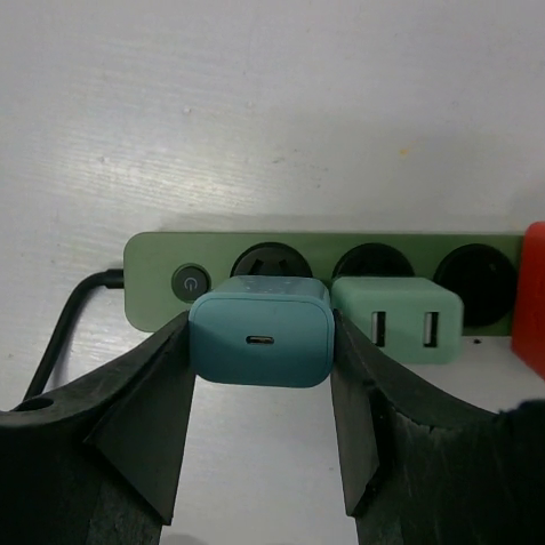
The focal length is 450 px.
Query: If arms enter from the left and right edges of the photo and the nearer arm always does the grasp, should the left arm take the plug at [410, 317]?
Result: no
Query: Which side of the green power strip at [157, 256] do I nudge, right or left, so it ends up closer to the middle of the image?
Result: left
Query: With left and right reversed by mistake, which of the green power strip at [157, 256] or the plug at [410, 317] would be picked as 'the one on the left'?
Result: the plug
